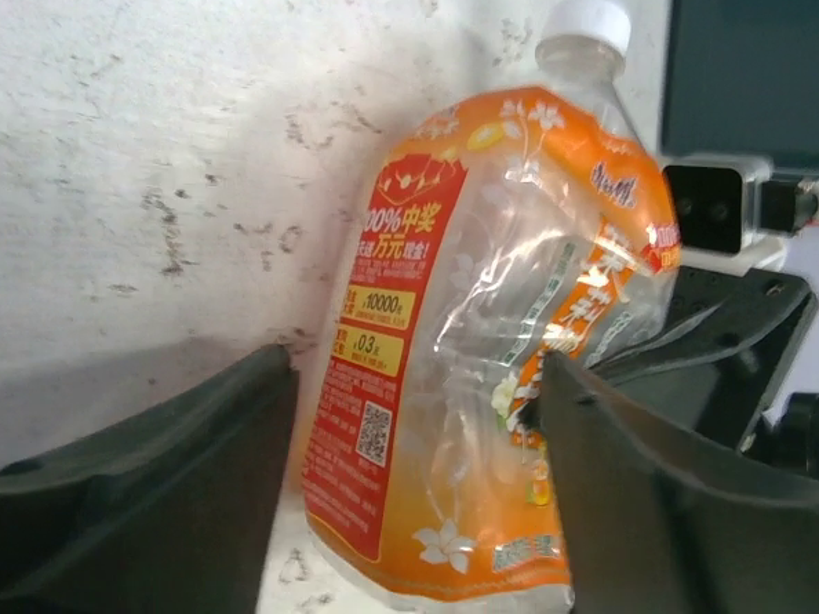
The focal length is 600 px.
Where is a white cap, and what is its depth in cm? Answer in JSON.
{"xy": [589, 17], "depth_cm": 20.1}
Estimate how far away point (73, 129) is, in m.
0.126
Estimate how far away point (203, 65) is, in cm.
14.8
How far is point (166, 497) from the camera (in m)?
0.078
